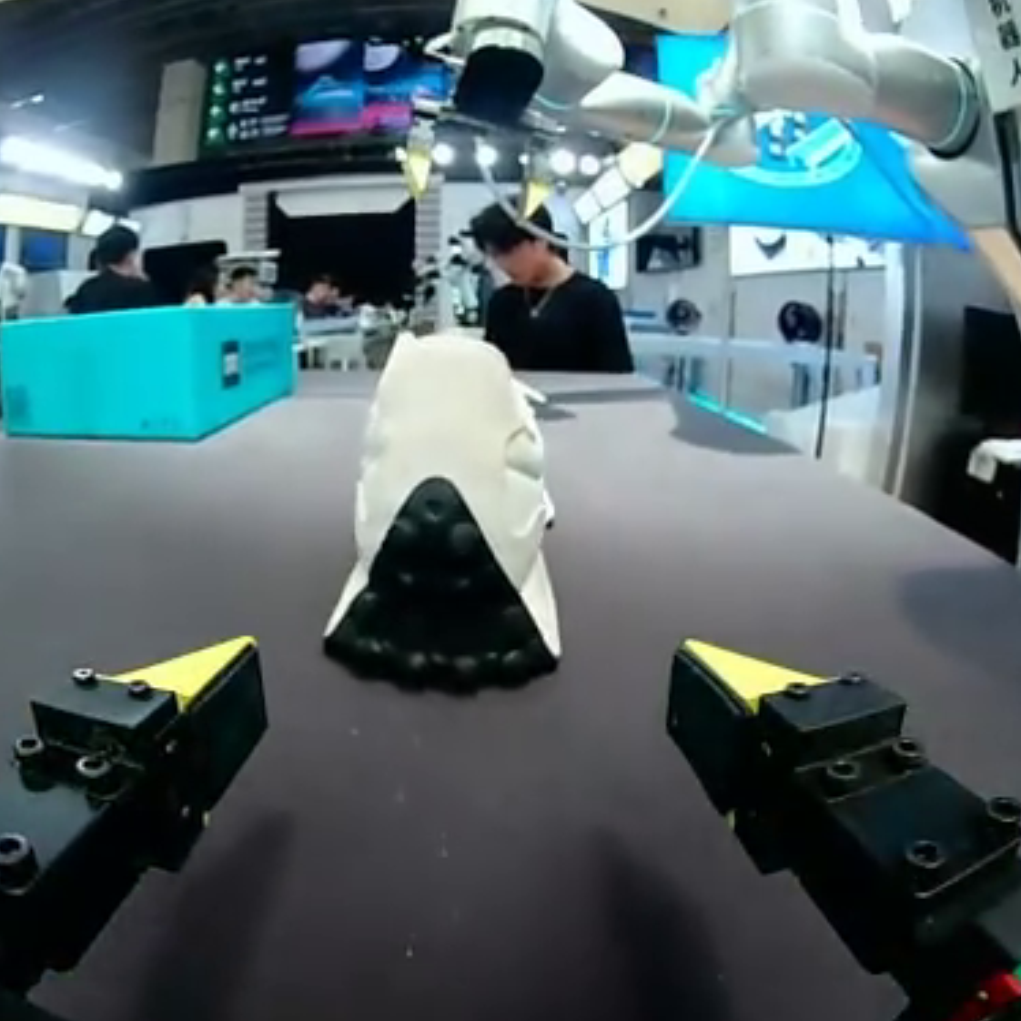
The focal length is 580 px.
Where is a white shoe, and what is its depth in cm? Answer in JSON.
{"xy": [443, 500], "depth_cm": 18.2}
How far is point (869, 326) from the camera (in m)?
2.88
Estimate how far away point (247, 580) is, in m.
0.27
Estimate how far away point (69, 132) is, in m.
4.80
